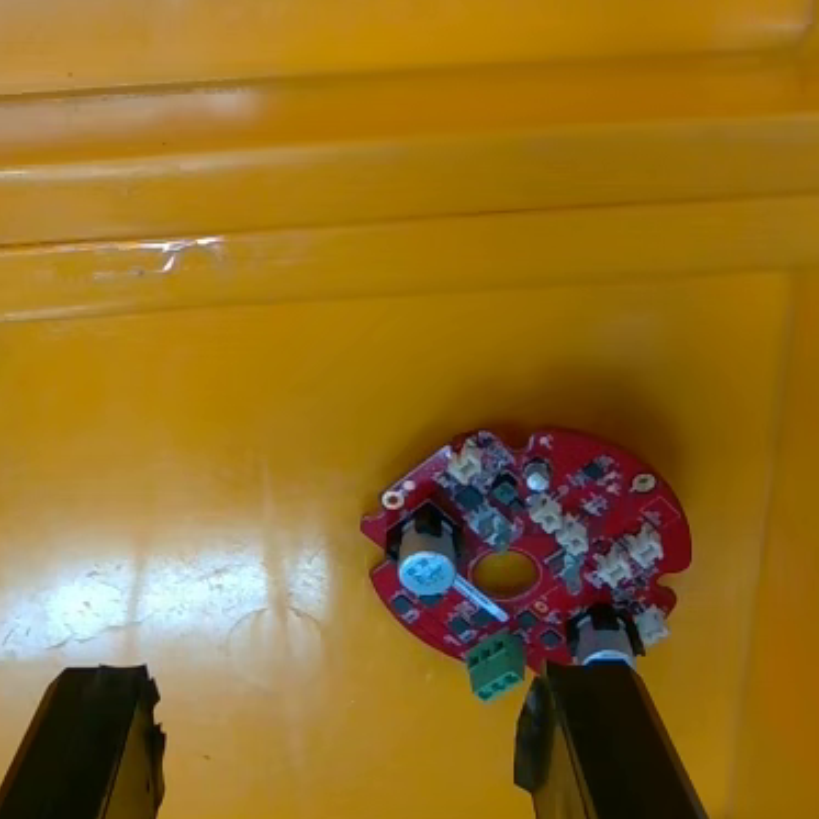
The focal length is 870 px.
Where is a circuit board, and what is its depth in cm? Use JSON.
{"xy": [580, 521], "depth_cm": 24.1}
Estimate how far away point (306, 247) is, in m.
0.158
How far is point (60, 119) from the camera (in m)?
0.194
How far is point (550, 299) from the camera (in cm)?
23.1
